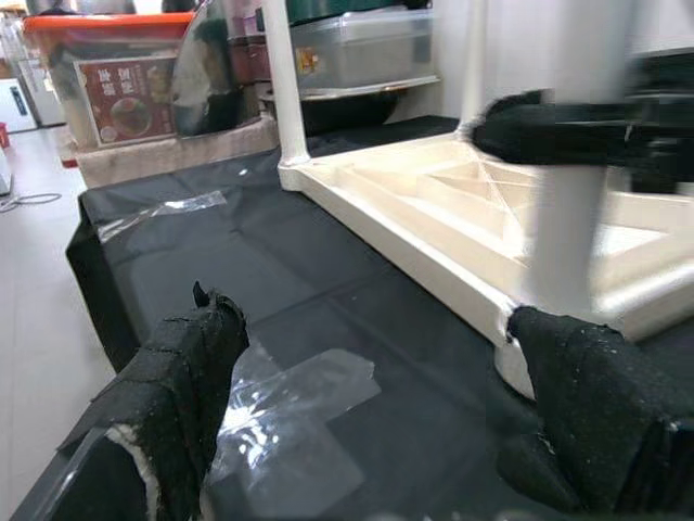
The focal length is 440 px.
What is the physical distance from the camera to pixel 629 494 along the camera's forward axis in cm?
6.5

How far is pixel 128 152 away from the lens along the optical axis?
3.291ft

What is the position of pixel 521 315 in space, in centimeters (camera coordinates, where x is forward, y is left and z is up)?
(10.3, -4.0, -1.2)

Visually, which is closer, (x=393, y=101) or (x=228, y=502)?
(x=228, y=502)

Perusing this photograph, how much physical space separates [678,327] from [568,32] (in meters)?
0.230

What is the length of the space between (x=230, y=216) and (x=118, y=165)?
60.9 cm

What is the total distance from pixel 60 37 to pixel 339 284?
36.20 inches

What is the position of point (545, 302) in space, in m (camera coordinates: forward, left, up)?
(0.219, -0.096, -0.020)

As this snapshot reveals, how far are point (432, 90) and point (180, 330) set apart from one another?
1068 millimetres

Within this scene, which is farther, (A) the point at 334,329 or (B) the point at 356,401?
(A) the point at 334,329

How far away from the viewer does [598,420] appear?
7.3cm

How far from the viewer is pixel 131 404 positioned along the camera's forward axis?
0.063 meters

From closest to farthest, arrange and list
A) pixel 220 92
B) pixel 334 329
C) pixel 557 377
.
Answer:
pixel 557 377, pixel 334 329, pixel 220 92

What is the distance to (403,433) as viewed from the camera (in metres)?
0.241

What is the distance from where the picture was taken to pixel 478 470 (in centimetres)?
21.7

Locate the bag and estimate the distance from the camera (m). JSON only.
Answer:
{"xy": [294, 417], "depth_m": 0.258}

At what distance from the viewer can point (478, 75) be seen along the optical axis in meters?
0.581

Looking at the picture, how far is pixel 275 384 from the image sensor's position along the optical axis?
28.4 centimetres
